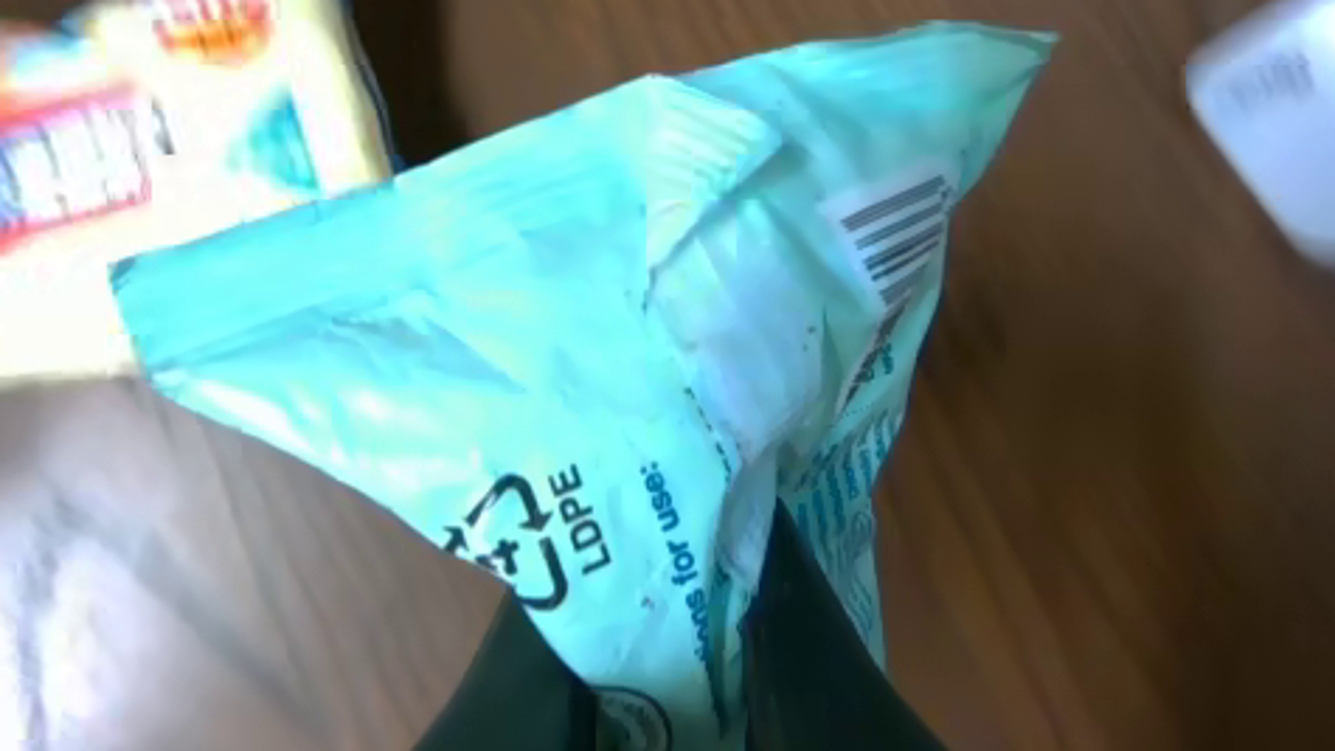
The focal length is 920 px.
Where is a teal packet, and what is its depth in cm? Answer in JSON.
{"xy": [574, 338], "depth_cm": 7.1}
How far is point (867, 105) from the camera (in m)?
0.090
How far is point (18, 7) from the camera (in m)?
0.301
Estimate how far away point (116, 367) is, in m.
0.286
